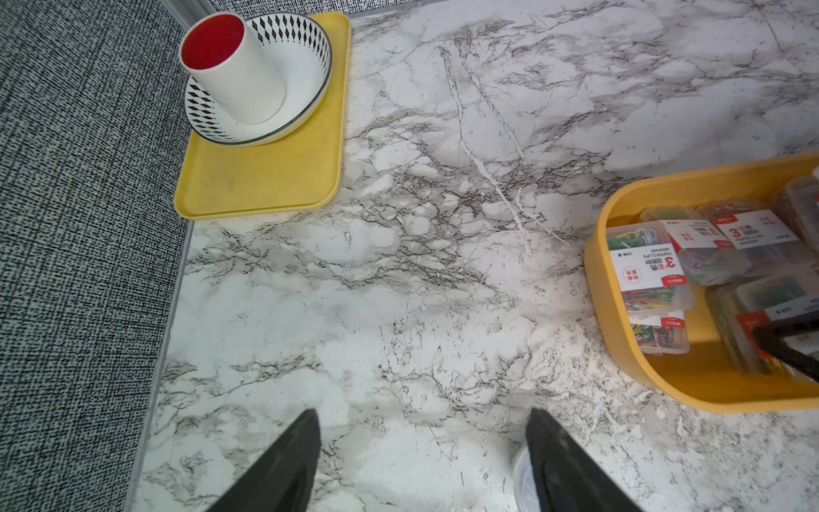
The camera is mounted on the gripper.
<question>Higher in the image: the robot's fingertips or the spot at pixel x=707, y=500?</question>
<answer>the robot's fingertips</answer>
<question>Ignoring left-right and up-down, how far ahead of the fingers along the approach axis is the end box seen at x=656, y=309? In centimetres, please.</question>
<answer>12.3 cm</answer>
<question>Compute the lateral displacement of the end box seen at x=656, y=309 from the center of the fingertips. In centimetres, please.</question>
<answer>18.7 cm to the right</answer>
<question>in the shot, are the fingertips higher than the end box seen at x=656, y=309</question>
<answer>no</answer>
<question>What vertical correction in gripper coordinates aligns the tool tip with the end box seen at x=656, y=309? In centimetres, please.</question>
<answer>4.6 cm down</answer>
